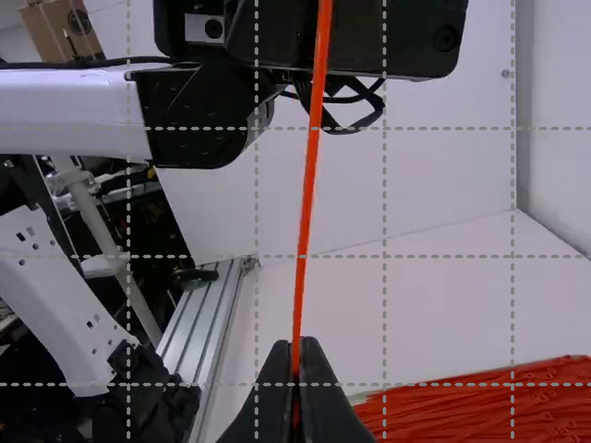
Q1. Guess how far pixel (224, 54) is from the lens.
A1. 129 mm

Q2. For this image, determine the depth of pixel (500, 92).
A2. 724 mm

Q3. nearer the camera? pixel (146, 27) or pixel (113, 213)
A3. pixel (146, 27)

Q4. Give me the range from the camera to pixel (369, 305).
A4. 664 mm

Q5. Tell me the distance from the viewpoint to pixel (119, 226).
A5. 1825 mm

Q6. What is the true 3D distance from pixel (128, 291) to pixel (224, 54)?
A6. 1216 mm

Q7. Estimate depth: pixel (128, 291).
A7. 1186 mm

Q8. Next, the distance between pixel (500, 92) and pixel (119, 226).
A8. 1731 mm

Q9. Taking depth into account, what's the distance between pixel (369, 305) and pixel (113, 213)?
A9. 1567 mm

